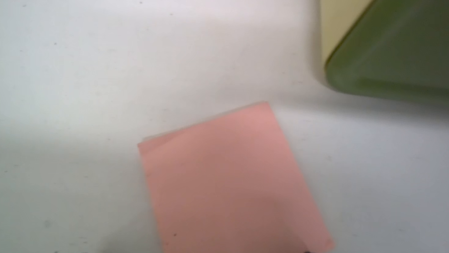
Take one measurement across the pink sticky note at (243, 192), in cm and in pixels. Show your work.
Physical size ≈ 7.7 cm
Edge pixels: (157, 229), (298, 169)
Size in pixels = √((298 - 157)² + (229 - 169)²) = 153 px
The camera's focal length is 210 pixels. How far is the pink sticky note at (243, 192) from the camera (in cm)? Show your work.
Distance from the camera = focal length × physical size / size in pixels = 210 × 7.7 / 153 = 10.6 cm
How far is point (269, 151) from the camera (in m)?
0.109
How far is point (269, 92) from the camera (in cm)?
11.7
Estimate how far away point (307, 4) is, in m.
0.132
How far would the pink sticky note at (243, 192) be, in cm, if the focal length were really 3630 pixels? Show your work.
Distance from the camera = focal length × physical size / size in pixels = 3630 × 7.7 / 153 = 182.7 cm
